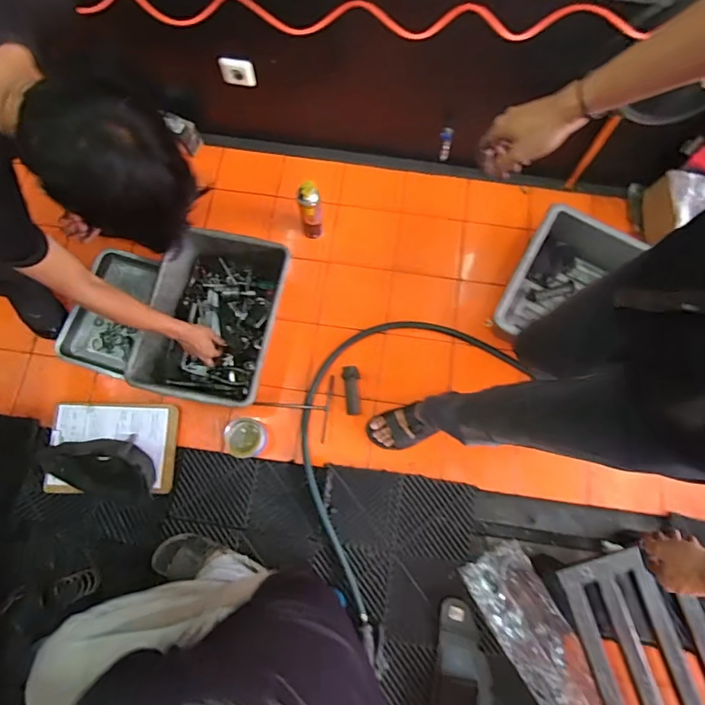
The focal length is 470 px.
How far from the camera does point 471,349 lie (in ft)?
4.309

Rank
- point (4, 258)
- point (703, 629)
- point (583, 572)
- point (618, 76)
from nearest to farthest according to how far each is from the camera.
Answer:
point (618, 76) < point (4, 258) < point (583, 572) < point (703, 629)

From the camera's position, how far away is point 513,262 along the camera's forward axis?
4.609 feet

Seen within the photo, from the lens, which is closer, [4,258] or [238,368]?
[4,258]

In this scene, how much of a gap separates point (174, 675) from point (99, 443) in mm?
723

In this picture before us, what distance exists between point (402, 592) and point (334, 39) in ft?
4.493

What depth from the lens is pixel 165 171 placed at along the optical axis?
0.667 m

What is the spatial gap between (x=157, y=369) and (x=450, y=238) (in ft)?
3.024

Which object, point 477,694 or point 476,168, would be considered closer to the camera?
point 477,694

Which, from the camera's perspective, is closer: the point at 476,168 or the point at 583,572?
the point at 583,572

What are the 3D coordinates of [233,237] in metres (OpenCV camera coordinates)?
(-0.319, -0.312, 1.276)

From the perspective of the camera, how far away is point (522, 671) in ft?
3.639

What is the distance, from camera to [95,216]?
66.2 centimetres

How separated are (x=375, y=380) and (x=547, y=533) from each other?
0.598 meters

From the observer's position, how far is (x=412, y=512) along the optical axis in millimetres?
1231

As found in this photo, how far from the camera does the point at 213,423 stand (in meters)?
1.303

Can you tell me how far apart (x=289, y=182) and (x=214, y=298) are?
0.436 metres

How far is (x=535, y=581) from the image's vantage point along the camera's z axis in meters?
1.166

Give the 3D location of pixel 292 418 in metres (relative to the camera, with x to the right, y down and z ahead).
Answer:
(-0.157, 0.175, 1.266)

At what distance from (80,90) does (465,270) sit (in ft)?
3.462

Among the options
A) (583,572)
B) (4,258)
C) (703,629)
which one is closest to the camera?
(4,258)

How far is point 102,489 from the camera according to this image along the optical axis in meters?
1.254

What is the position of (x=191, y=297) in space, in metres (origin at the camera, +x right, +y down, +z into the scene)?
(-0.448, -0.155, 1.331)
